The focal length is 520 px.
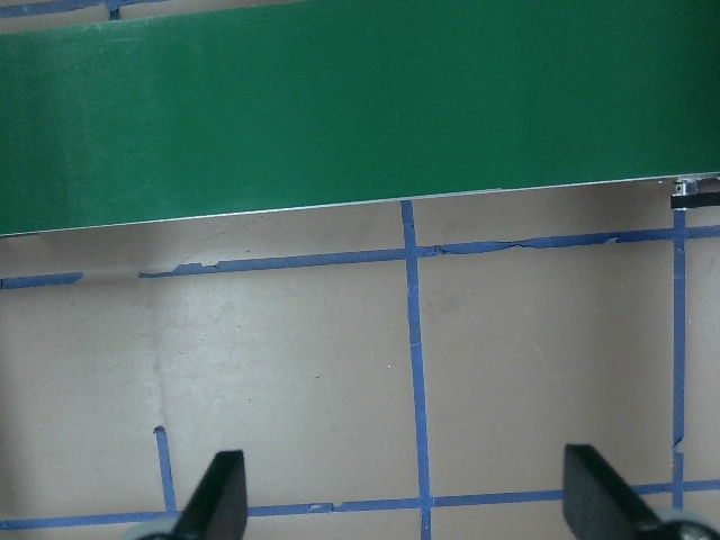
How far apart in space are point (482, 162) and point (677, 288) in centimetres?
23.1

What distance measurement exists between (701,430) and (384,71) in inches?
16.99

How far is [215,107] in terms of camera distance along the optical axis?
1.291 ft

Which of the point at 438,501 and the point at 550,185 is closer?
the point at 550,185

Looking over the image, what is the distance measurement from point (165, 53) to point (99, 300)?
0.233 meters

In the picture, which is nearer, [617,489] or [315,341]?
[617,489]

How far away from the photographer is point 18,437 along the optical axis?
50.3cm

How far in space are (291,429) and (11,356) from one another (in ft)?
0.899

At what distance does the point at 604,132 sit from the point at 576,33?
0.243ft

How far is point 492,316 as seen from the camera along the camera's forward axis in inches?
18.72

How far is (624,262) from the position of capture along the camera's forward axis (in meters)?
0.466

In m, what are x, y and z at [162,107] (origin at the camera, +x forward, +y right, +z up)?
(0.395, -0.151, 0.123)

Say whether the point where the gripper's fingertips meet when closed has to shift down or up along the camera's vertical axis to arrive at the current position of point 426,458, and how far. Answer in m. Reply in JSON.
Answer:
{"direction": "down", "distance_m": 0.120}

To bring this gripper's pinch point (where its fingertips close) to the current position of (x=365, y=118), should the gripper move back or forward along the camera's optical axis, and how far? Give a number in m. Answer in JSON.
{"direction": "forward", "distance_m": 0.229}

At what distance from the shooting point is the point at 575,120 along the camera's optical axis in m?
0.383

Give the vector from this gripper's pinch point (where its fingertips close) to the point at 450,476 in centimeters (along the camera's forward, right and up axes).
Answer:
(33.6, 7.2, -13.8)

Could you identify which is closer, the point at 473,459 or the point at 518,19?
the point at 518,19

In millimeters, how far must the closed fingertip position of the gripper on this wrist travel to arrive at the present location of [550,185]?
287

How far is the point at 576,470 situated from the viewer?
0.444ft

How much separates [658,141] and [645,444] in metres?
0.282

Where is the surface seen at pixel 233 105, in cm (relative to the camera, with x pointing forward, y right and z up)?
(39.3, -9.7, 12.4)

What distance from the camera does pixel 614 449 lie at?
0.488 metres

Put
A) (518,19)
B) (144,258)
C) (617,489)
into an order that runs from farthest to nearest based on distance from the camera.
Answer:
(144,258) → (518,19) → (617,489)

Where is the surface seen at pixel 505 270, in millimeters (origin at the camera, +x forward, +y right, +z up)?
(470, 129, 0)

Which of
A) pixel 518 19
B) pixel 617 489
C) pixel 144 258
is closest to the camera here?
pixel 617 489

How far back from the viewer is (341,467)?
498mm

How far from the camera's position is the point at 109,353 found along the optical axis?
19.29 inches
